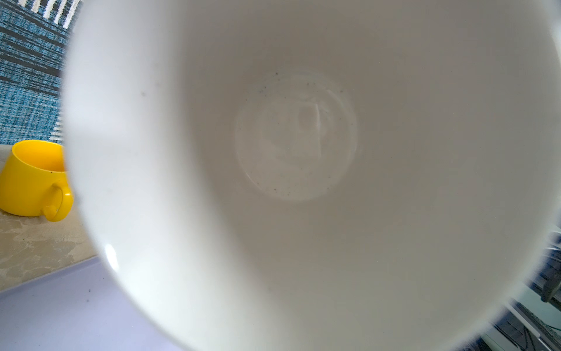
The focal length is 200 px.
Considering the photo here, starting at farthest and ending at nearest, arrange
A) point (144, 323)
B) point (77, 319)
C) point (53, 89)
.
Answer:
point (53, 89) > point (144, 323) > point (77, 319)

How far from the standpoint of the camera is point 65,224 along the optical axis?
1.172ft

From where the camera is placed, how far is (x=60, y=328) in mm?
255

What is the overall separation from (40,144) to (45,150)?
0.49 inches

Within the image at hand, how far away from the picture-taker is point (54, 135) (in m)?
0.488

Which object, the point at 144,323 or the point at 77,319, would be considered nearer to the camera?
the point at 77,319

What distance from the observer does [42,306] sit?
0.259m

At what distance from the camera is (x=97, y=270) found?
33.1 centimetres

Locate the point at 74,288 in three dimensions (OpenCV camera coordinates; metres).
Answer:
(-0.292, 0.167, 0.294)

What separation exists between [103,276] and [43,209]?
0.146 meters

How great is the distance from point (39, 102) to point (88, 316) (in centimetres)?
44.4

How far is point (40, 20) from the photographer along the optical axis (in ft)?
1.208

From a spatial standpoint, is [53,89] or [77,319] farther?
[53,89]

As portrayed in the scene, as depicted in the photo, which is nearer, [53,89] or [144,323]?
[144,323]

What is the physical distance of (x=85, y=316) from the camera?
0.912 feet

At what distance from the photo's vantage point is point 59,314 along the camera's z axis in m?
0.263

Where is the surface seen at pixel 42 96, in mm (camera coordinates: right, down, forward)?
(-497, -150, 429)

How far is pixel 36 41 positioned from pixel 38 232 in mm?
342

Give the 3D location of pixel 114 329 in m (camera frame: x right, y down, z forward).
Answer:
(-0.226, 0.219, 0.287)

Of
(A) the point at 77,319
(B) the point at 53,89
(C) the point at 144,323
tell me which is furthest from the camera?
(B) the point at 53,89

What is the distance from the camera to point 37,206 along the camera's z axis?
0.323m

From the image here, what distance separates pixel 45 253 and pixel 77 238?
47 mm

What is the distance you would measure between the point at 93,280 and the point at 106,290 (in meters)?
0.027
